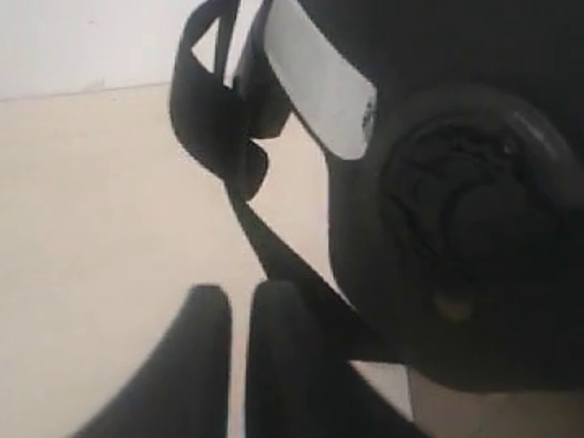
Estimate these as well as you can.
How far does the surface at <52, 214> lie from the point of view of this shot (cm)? 57.3
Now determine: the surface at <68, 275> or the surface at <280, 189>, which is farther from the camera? surface at <280, 189>
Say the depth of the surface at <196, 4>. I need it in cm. 69.9
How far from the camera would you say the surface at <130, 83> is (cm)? 73.3
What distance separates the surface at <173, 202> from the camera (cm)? 61.7
